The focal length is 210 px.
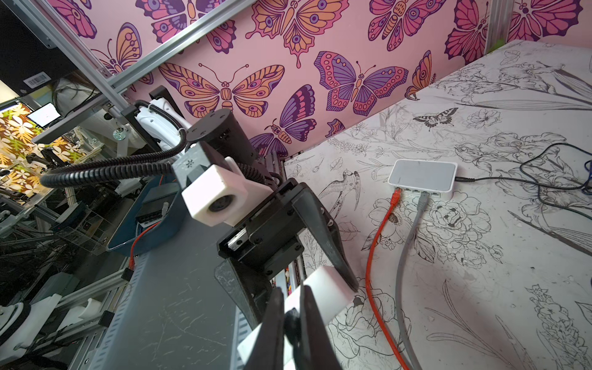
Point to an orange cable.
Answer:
(369, 264)

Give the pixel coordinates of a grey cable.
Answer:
(399, 272)

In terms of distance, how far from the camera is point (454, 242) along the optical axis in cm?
31.6

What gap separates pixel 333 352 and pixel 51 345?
88.9 cm

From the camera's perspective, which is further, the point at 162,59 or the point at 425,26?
the point at 425,26

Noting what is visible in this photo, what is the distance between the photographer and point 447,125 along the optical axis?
0.469m

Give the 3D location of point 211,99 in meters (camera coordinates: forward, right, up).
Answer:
(0.610, -0.231, 0.220)

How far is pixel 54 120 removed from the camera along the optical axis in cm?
67.7

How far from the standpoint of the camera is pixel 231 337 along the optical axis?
0.370 meters

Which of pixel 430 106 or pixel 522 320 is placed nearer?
pixel 522 320

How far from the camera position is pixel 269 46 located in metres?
0.553

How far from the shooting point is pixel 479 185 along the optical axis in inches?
13.95

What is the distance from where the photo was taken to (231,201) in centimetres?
14.9

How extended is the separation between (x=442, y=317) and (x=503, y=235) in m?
0.143

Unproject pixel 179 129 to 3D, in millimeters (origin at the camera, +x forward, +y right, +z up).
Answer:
(344, -182, 78)

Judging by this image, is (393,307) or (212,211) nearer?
(212,211)

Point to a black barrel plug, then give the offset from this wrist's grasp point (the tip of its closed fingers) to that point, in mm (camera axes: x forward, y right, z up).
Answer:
[292, 320], offset (-12, 2, -2)

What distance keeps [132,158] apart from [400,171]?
0.429m

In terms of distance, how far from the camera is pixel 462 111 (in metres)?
0.477

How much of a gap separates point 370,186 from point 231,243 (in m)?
0.346
